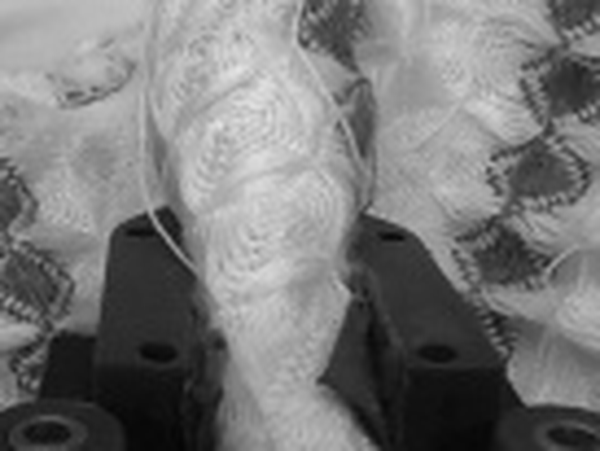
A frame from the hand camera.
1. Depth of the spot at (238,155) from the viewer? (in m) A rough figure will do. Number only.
0.10
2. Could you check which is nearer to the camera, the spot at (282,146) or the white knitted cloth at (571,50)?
spot at (282,146)
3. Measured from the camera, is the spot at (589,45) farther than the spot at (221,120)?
Yes
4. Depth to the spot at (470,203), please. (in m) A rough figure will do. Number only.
0.12
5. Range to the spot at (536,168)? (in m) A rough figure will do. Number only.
0.12
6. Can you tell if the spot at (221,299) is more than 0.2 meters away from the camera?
No
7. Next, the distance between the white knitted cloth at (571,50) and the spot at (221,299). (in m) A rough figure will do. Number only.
0.06
